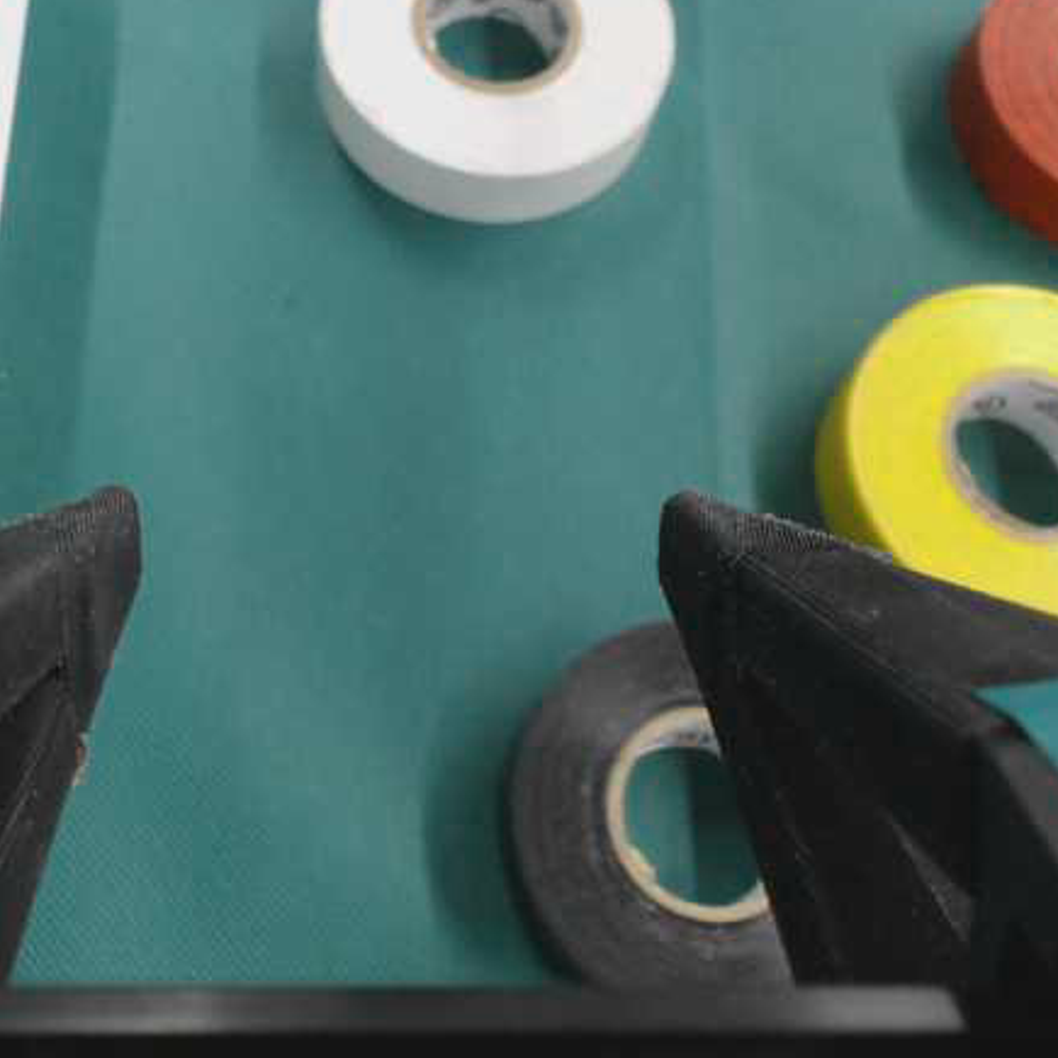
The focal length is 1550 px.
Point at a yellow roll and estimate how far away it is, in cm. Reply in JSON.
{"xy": [1027, 358], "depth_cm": 30.4}
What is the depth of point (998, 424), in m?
0.319
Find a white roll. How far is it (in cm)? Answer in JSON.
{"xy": [480, 152], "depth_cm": 31.4}
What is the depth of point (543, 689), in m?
0.291
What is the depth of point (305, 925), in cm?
27.2
